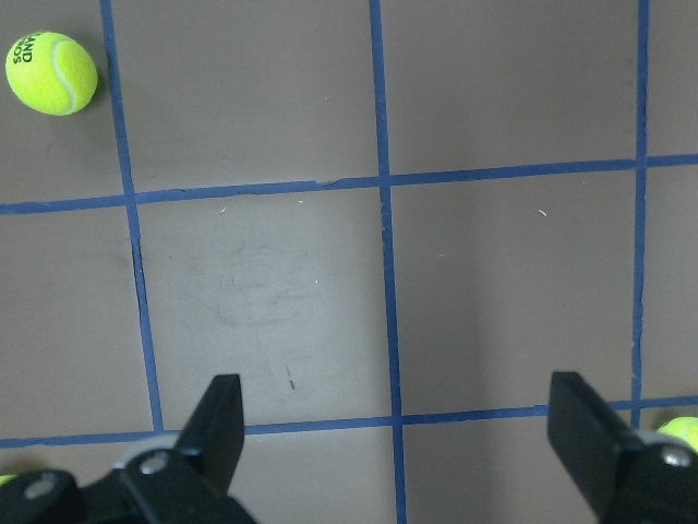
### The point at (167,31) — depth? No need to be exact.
46 centimeters

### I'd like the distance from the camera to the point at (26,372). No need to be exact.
50 centimeters

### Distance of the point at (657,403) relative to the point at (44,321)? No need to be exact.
61 centimeters

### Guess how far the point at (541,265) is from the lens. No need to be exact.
49 centimeters

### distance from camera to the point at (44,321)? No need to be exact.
49 centimeters

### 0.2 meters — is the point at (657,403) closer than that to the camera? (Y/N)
N

